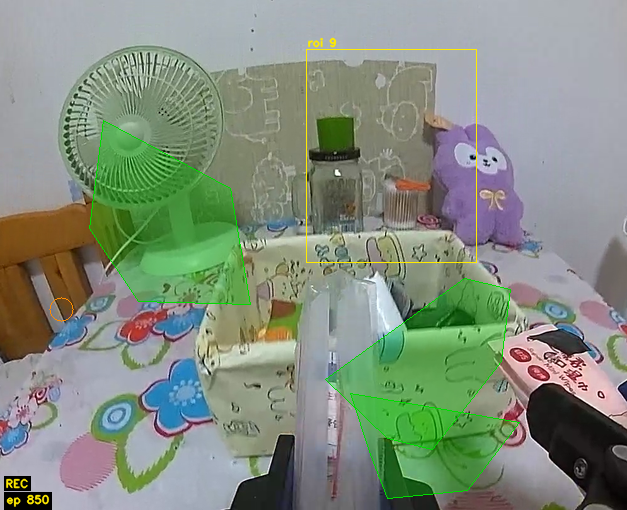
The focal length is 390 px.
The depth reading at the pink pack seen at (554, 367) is 114 mm.
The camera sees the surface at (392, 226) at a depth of 637 mm.
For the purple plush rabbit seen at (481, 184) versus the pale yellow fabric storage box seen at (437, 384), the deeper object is the purple plush rabbit.
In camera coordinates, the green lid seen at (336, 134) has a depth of 524 mm.
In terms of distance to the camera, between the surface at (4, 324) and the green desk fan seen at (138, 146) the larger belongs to the surface at (4, 324).
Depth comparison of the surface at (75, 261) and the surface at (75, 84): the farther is the surface at (75, 261).
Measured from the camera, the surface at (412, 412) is 222 mm away.
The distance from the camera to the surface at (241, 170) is 673 mm.
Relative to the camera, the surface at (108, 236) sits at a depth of 655 mm.
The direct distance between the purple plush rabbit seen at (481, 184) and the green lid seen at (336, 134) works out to 232 mm.
